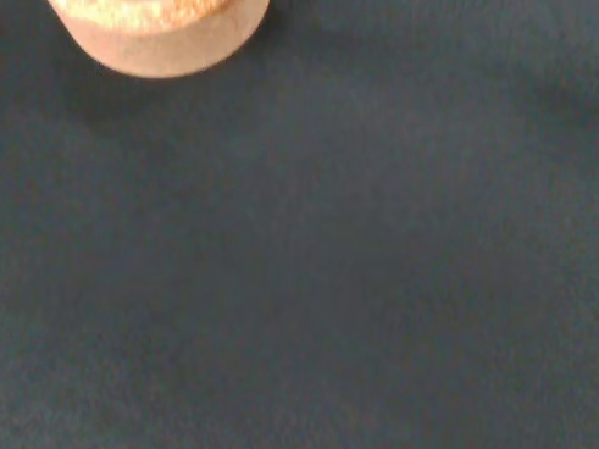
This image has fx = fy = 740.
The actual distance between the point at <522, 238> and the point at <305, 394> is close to 3.4 in.
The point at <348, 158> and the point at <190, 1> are 2.8 in apart.
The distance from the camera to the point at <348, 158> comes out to 10.1 in.
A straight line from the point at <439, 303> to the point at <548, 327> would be 1.4 in long.
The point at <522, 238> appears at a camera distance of 9.6 in.
